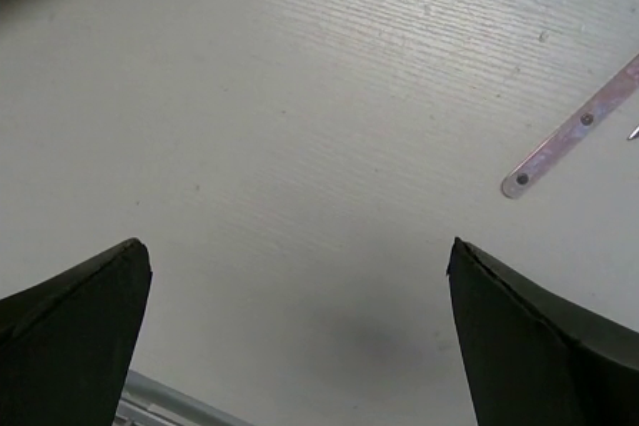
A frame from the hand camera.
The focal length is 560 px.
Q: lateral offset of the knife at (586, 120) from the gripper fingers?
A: right 0.148 m
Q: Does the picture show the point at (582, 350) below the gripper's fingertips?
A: yes
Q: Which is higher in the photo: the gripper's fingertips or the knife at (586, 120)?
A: the knife at (586, 120)
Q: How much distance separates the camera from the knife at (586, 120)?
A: 0.300 m
